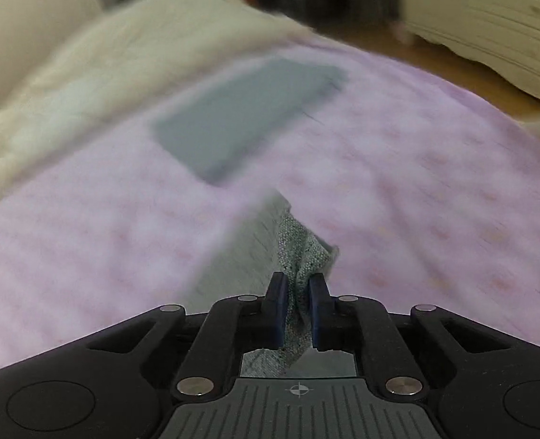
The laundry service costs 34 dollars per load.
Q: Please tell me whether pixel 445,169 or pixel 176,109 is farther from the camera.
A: pixel 176,109
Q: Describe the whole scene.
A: A pale purple patterned cloth fills most of the view, with grey-green fabric lying on it. A black two-fingered gripper holds a fold of the fabric in the foreground. Cream bedding is blurred at the upper left, and a tan surface shows at the upper right.
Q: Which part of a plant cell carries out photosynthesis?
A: The chloroplast
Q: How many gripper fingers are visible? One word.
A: Two
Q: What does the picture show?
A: A black gripper is pinching a piece of grey-green fabric above a pale purple patterned cloth.
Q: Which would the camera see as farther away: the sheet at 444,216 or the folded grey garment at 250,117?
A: folded grey garment
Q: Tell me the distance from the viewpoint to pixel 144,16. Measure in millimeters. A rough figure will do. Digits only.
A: 941
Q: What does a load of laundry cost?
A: It costs 34 dollars per load.
